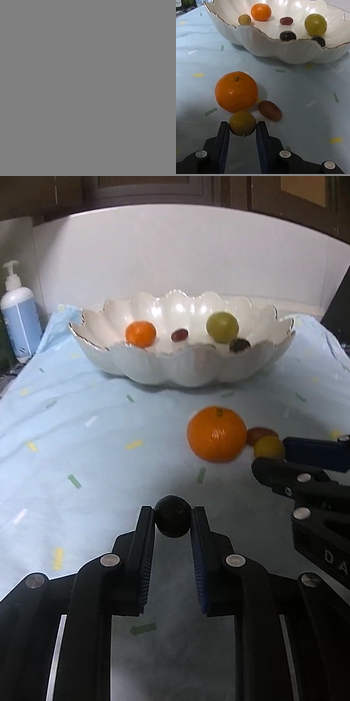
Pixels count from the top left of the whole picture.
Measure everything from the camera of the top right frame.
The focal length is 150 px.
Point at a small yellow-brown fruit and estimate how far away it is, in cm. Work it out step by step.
Pixel: (242, 123)
Edges: (229, 121), (255, 126)
Size in pixels = √((255 - 229)² + (126 - 121)²) = 26 px
Physical size ≈ 2.2 cm
Depth = focal length · physical size / size in pixels = 150 · 2.2 / 26 = 12.7 cm
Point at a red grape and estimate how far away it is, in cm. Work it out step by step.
Pixel: (270, 110)
Edges: (260, 101), (279, 120)
Size in pixels = √((279 - 260)² + (120 - 101)²) = 27 px
Physical size ≈ 2.9 cm
Depth = focal length · physical size / size in pixels = 150 · 2.9 / 27 = 16.1 cm
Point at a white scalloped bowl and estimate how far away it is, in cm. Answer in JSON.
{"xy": [289, 54], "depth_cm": 16.8}
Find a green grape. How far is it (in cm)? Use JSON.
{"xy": [315, 24], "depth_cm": 24.7}
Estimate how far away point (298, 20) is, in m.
0.31
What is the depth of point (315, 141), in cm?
13.7
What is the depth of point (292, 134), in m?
0.14
